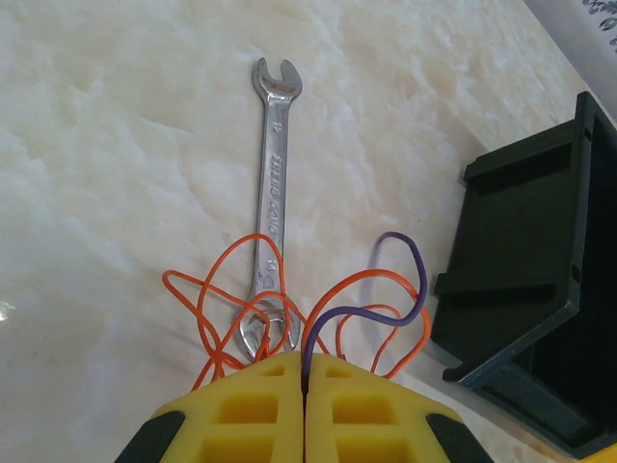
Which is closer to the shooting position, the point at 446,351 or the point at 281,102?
the point at 281,102

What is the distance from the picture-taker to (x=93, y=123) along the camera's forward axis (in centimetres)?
14.8

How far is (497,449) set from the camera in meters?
0.234

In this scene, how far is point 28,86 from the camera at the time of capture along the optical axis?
0.139 metres

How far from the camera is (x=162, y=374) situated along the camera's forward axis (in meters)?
0.143

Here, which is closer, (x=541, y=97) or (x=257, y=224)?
(x=257, y=224)

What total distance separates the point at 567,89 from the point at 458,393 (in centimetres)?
37.1

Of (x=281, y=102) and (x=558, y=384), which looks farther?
(x=558, y=384)

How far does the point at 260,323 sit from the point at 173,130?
3.63 inches

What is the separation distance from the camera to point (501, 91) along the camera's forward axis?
1.085ft

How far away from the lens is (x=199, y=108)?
174 mm

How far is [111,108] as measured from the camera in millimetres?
153

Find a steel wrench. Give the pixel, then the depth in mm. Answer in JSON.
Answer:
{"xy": [271, 193], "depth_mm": 180}

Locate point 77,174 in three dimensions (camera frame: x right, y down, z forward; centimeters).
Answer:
(-8.4, -2.3, 14.1)

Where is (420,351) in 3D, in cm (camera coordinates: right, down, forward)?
(6.8, 6.7, 21.6)

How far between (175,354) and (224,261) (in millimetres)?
42

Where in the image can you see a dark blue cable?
[422, 280]

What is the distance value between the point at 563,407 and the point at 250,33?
260 mm

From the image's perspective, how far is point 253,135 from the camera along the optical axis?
18.6 centimetres
